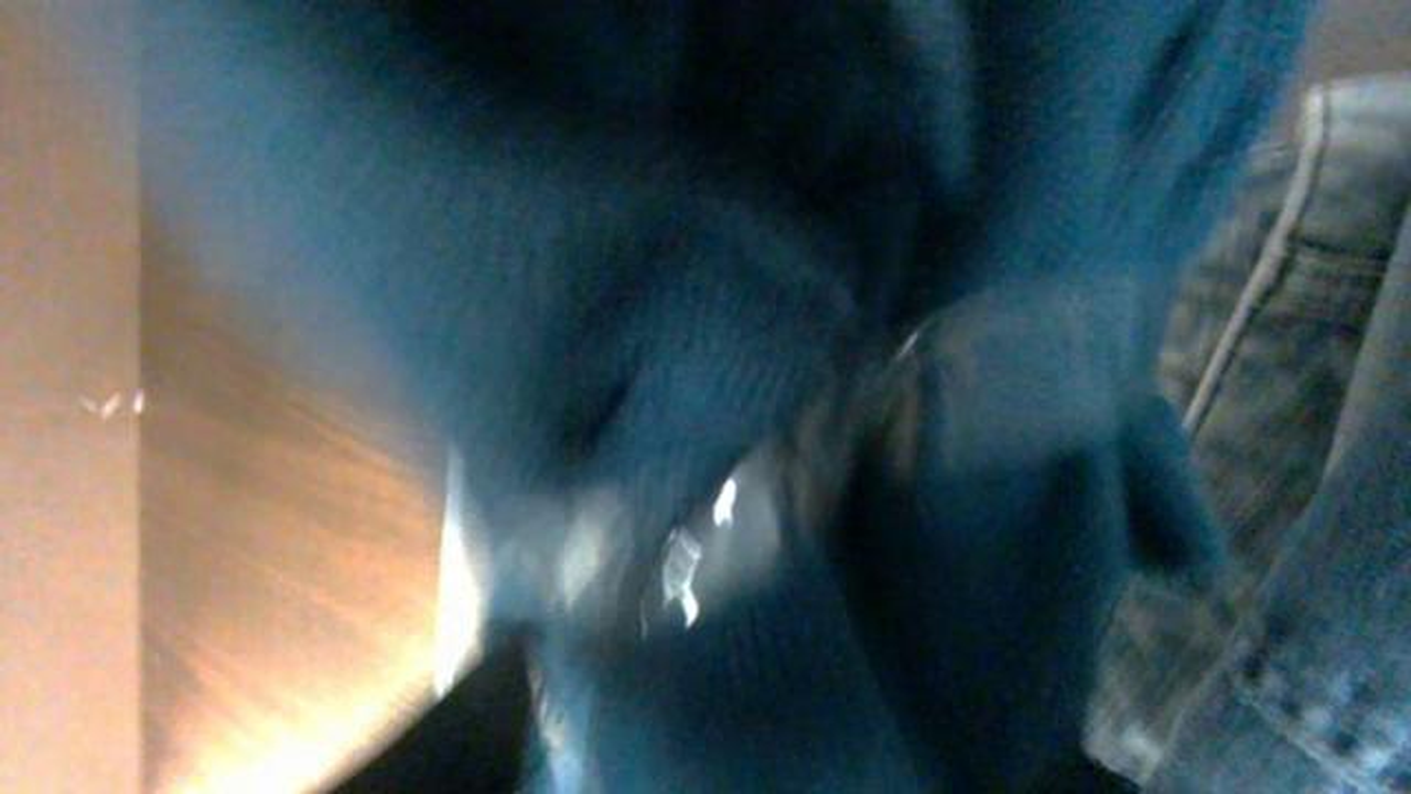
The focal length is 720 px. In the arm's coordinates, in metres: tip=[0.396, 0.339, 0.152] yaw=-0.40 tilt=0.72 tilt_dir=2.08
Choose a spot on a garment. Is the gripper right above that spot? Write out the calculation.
Garment: pixel (1257, 684)
Where the gripper would land: (989, 501)
Error right in the picture ≈ 0.063 m
Error up in the picture ≈ -0.013 m
Picture right, in the arm's axes = (cos(yaw), sin(yaw)) = (cos(-0.40), sin(-0.40)) = (0.921, -0.389)
Picture up, in the arm's axes = (-sin(yaw), cos(yaw)) = (0.389, 0.921)
Move = error right * picture right + error up * picture up = 0.063 * (0.921, -0.389) + (-0.013) * (0.389, 0.921) = (0.053, -0.036) m
Target = tip + move = (0.396, 0.339) + (0.053, -0.036) = (0.449, 0.303) m
Distance to move = sqrt(0.053^2 + (-0.036)^2) = 0.064 m
Lined up (within 0.02 m)? 0.064 >= 0.02, so no
